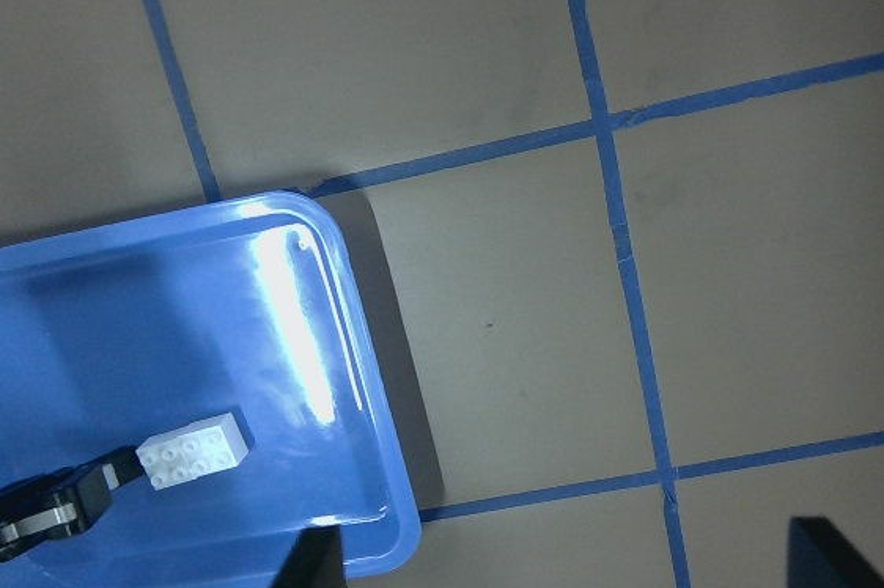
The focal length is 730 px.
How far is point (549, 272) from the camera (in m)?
0.462
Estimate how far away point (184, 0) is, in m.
0.429
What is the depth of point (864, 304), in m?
0.458
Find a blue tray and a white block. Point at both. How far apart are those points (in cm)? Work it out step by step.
Blue tray: at (145, 327), depth ~ 48.7 cm
White block: at (205, 447), depth ~ 48.6 cm
Offset across the image ~ 8.9 cm
Depth offset = 48.7 - 48.6 = 0.1 cm
Total distance = sqrt(offset across the image**2 + depth offset**2) = sqrt(8.9**2 + 0.1**2) = 8.9 cm
